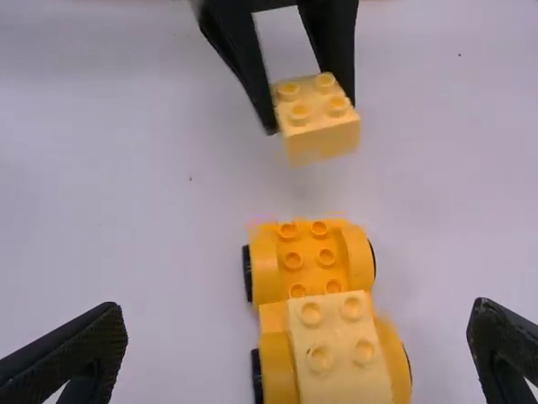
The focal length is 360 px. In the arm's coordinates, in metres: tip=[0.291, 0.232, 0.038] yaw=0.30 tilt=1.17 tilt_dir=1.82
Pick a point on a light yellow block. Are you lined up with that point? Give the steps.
Light yellow block: pixel (339, 358)
Where the gripper would land, going straight down: (282, 365)
Gap right in the image ≈ 0.019 m
Gap up in the image ≈ 0.001 m
Image right, in the arm's axes = (cos(yaw), sin(yaw)) = (cos(0.30), sin(0.30)) = (0.955, 0.296)
Image up, in the arm's axes = (-sin(yaw), cos(yaw)) = (-0.296, 0.955)
Move = gap right × image right + gap up × image up = 0.019 × (0.955, 0.296) + 0.001 × (-0.296, 0.955) = (0.018, 0.007) m
Target = tip + move = (0.291, 0.232) + (0.018, 0.007) = (0.309, 0.239) m
Distance to move = √(0.018² + 0.007²) = 0.019 m
Lined up (within 0.02 m)? 0.019 < 0.02, so yes
